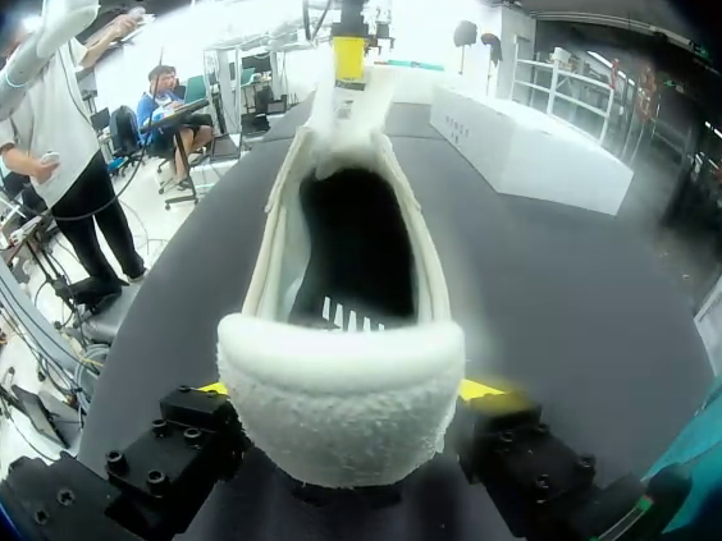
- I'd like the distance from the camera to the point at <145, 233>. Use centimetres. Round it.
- 155 centimetres.
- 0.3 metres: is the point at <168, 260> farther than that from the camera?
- No.
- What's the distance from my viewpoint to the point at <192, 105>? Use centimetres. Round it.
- Depth: 143 centimetres.
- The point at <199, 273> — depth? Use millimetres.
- 203 millimetres or so.
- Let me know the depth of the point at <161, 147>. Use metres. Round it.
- The camera is 1.61 metres from the point at <161, 147>.
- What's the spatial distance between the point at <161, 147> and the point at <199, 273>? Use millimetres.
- Close to 2303 millimetres.
